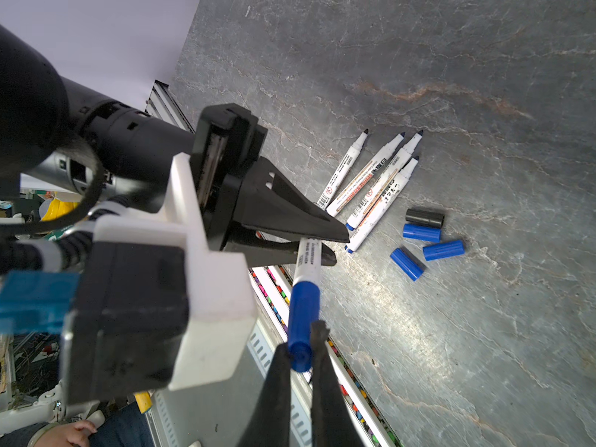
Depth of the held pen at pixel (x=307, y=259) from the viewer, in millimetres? 134 millimetres
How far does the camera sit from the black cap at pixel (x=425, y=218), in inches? 9.9 inches
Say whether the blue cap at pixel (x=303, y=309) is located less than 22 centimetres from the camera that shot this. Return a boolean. true
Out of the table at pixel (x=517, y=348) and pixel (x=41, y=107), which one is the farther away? the table at pixel (x=517, y=348)
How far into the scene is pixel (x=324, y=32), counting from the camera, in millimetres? 329 millimetres
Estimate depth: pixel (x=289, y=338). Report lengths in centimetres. 9.3 centimetres
